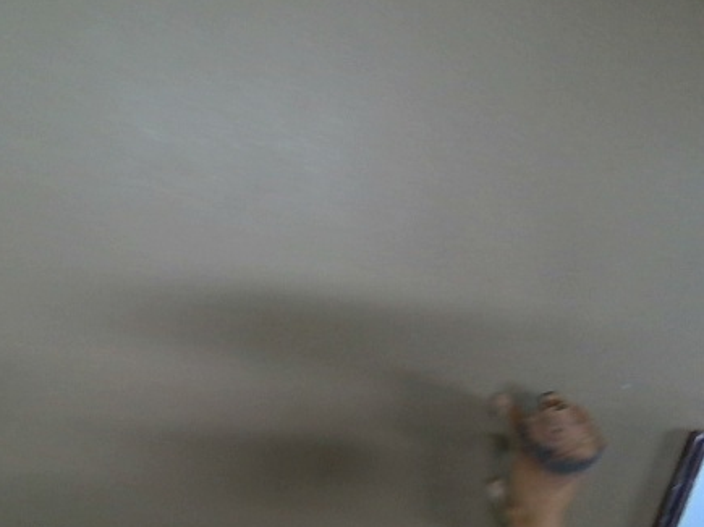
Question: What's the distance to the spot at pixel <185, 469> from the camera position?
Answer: 0.341 m.

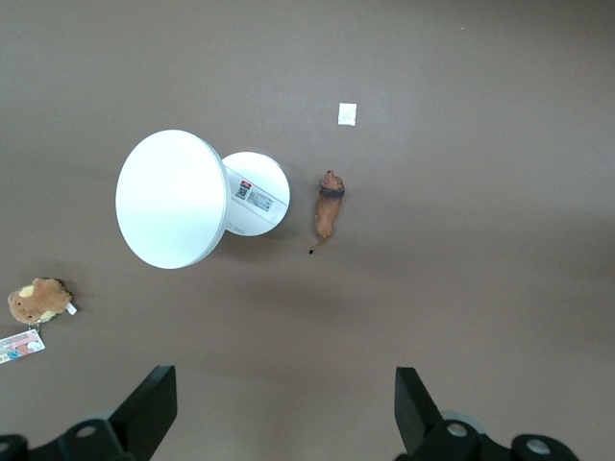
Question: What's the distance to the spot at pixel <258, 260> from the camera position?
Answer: 0.571 m.

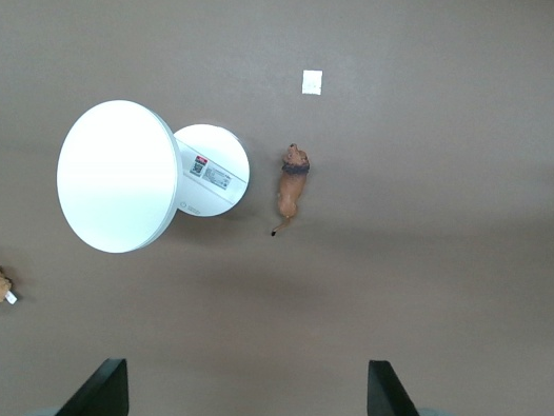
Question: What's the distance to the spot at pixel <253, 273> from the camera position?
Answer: 0.577 m.

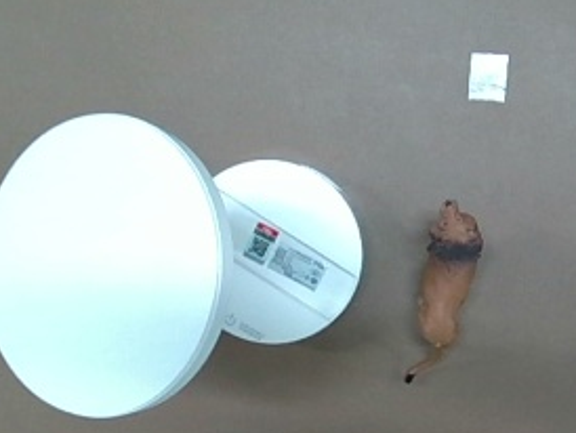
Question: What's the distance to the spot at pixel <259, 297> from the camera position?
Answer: 0.535 m.

